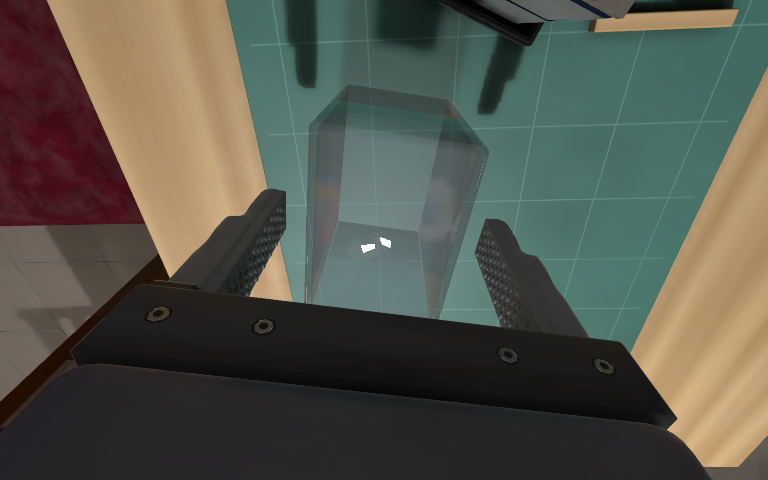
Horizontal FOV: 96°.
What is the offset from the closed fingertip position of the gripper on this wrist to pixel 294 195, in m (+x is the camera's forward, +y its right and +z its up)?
(0.079, -0.063, 0.023)

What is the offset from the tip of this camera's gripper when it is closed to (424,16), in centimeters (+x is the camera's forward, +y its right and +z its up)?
(2.3, 2.2, 11.2)

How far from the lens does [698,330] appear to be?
31.0 centimetres

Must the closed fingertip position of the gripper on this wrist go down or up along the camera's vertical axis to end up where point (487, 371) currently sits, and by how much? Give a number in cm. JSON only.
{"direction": "down", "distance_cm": 3.4}

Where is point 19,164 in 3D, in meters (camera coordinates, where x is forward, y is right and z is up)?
(0.640, -0.675, 0.140)

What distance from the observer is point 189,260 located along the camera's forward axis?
0.342 ft

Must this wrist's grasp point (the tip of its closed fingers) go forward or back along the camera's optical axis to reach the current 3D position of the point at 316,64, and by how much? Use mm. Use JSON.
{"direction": "forward", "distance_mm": 36}

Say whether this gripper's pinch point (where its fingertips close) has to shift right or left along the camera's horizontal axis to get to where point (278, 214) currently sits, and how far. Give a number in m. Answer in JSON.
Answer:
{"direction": "left", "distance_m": 0.045}

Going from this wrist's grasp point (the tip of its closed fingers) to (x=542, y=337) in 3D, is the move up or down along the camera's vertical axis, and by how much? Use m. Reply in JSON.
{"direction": "down", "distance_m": 0.030}

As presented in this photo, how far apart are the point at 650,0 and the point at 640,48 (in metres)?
0.022

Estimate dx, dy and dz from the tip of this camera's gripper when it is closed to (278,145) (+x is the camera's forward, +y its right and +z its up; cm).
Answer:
(6.1, -6.9, 5.3)

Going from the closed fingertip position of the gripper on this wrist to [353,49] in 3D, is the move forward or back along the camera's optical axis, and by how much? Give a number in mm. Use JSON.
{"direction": "forward", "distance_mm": 32}

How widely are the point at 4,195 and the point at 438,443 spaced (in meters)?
0.979

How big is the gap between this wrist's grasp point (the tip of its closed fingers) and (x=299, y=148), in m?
0.098

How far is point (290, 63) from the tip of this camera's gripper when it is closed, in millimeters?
115

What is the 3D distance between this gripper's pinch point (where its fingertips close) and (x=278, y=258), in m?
0.148

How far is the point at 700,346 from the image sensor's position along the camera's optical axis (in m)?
0.320

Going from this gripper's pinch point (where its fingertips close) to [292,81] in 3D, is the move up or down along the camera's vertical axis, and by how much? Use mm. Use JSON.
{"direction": "up", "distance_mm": 86}

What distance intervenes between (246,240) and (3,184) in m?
0.879

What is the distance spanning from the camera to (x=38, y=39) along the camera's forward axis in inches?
21.01
